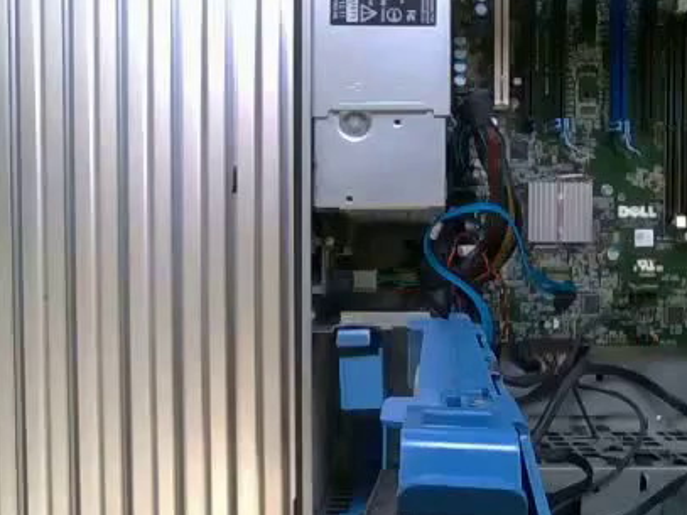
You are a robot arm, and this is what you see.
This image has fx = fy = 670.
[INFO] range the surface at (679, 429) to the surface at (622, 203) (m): 0.164
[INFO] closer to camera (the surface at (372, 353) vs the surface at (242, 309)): surface at (372, 353)
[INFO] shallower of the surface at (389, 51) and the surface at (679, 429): surface at (389, 51)
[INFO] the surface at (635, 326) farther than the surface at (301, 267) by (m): 0.129
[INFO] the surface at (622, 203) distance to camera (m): 0.451
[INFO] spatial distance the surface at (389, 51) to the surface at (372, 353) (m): 0.145
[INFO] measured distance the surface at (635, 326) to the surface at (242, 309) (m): 0.277
